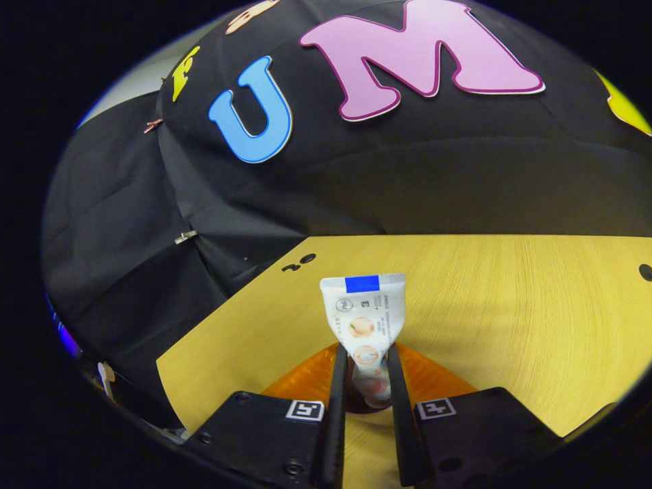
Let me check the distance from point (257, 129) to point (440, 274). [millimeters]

Measured in 3D, the distance from point (257, 129) to point (440, 274) is 551 millimeters.

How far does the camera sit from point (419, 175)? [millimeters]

The distance from the camera to point (419, 175) is 364 millimeters.

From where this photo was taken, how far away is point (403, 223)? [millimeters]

Point (403, 223) sits 485 millimeters from the camera.

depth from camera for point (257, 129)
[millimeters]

The camera is separated from point (257, 129) by 457 millimeters.

